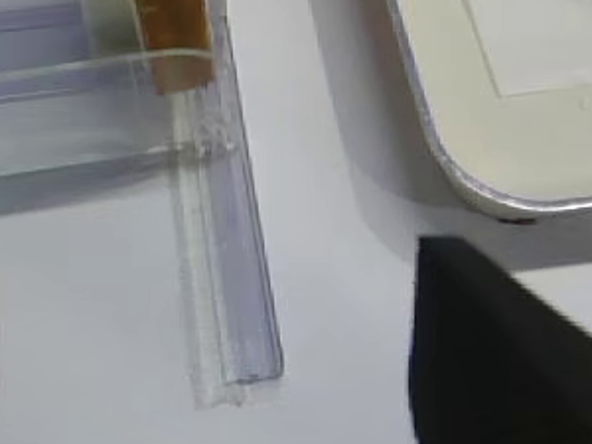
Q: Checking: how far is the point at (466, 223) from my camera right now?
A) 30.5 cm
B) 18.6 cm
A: A)
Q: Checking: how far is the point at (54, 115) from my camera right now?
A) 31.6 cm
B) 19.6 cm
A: A)
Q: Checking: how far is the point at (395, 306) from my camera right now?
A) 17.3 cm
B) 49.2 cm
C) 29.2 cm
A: C)
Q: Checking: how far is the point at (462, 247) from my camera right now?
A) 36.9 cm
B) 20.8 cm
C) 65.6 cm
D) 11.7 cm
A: D)
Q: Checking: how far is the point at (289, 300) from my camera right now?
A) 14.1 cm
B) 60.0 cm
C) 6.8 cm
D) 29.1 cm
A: D)
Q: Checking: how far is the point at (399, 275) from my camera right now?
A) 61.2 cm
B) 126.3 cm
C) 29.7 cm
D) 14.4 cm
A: C)
